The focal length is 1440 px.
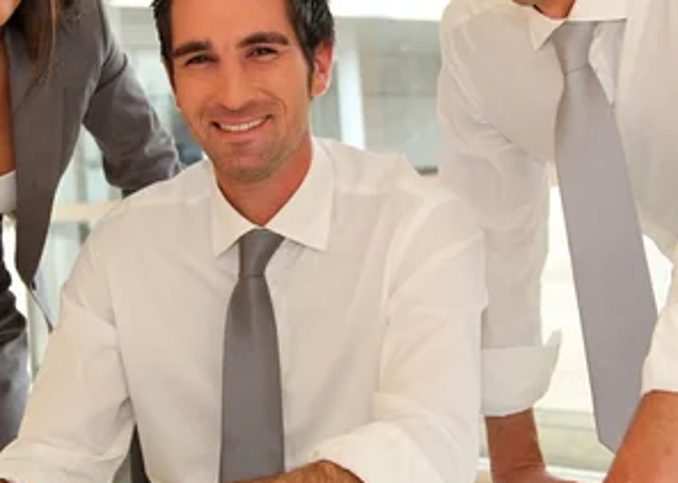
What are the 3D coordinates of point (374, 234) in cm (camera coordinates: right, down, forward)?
(5, -1, 183)

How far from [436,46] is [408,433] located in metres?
2.92

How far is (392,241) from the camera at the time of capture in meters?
1.81

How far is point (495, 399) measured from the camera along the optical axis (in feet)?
6.39

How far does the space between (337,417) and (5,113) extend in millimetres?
850

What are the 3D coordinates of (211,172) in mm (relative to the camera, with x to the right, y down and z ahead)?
(-173, -94, 1964)

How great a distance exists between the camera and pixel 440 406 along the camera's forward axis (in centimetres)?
164

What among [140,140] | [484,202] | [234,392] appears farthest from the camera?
[140,140]

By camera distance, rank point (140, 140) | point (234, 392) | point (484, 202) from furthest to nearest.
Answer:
point (140, 140), point (484, 202), point (234, 392)

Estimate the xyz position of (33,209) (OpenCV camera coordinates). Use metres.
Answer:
(-0.49, -0.05, 2.31)

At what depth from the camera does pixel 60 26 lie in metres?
2.28

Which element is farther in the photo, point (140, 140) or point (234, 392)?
point (140, 140)

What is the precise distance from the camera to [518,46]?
1.88m

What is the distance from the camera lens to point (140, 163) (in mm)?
2444

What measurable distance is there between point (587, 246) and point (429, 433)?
13.1 inches

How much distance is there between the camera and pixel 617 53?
1.78 meters

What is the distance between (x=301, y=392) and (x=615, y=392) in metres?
0.39

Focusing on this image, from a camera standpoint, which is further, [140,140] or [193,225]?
[140,140]

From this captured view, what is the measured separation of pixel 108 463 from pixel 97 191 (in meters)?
4.08

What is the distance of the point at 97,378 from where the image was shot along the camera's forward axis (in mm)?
1843

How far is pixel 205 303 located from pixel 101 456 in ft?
0.76

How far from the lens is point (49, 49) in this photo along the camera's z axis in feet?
7.36

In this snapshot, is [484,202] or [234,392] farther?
[484,202]
